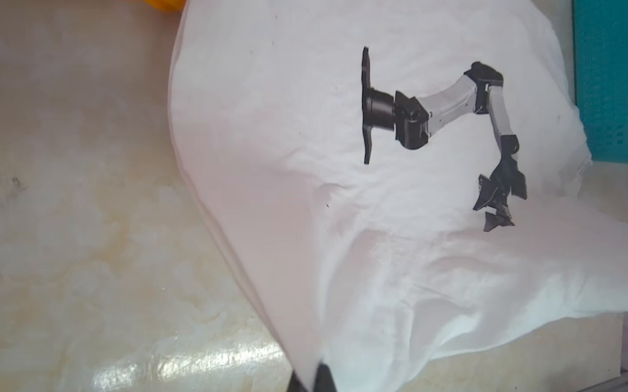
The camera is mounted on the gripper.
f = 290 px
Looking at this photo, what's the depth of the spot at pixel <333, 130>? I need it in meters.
0.302 m
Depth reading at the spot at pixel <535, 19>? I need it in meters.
0.457 m
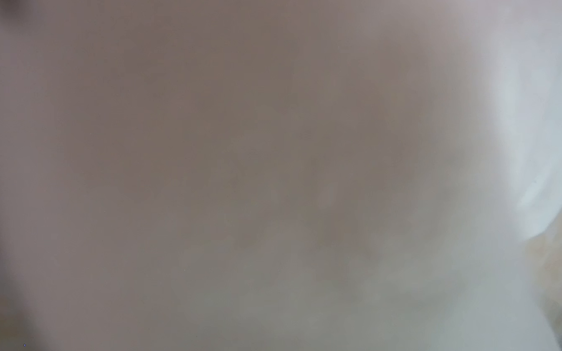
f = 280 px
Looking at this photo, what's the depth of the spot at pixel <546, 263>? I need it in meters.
0.153 m
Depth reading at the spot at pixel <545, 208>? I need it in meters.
0.128 m
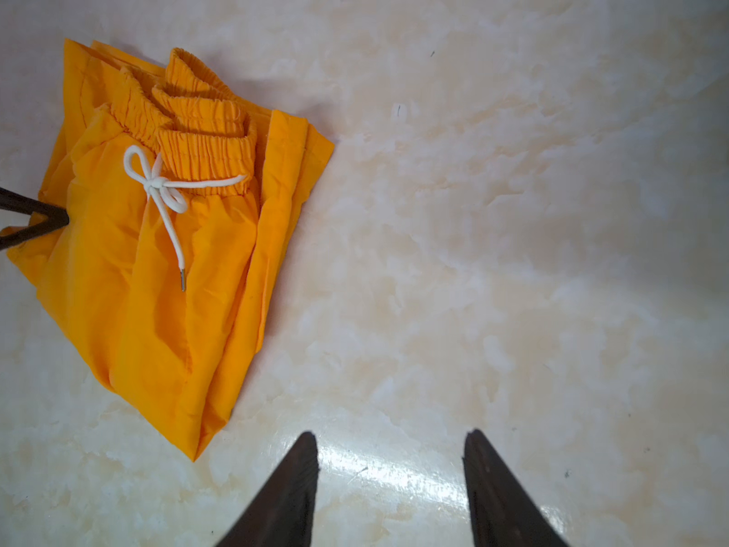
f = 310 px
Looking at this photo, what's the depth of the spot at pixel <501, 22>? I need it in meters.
0.221 m
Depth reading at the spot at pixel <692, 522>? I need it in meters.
0.164 m
